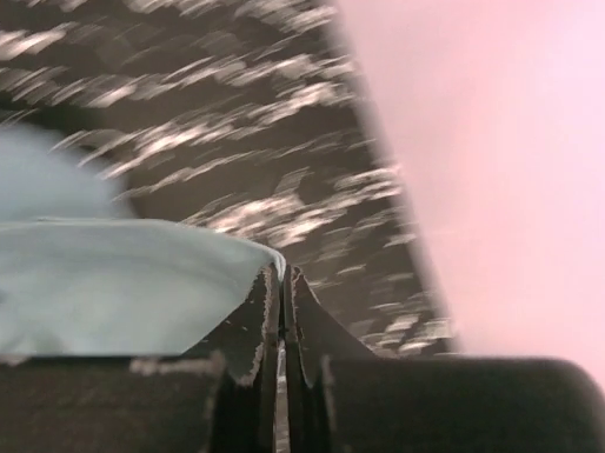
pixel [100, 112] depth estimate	40.0 centimetres
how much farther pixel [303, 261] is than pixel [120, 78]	8.7 centimetres
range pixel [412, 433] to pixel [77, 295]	39.6 centimetres
